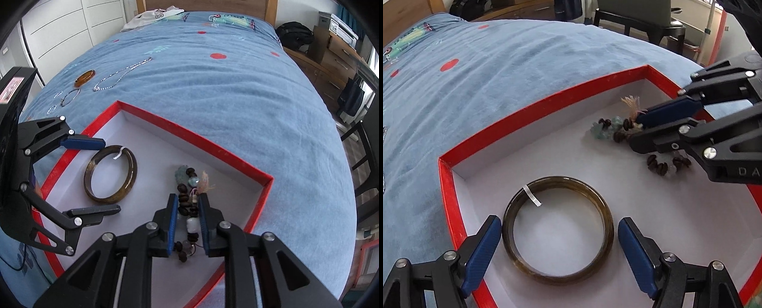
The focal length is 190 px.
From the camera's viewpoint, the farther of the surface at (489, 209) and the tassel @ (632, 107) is the tassel @ (632, 107).
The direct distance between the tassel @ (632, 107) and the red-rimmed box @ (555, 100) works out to 65mm.
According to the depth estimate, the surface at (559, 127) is 156mm from the camera.
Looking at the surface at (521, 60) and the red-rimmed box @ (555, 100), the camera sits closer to the red-rimmed box @ (555, 100).
